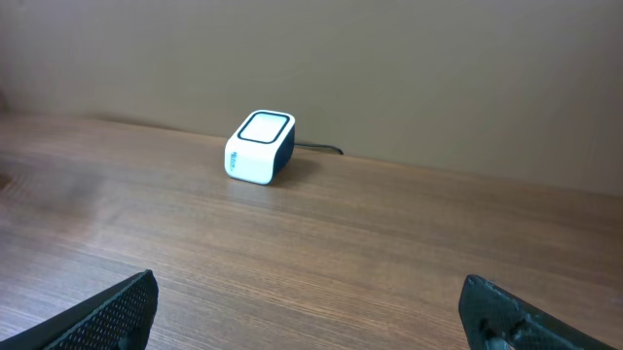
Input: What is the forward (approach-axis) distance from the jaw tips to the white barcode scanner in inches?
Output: 15.9 in
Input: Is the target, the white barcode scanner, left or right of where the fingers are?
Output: left
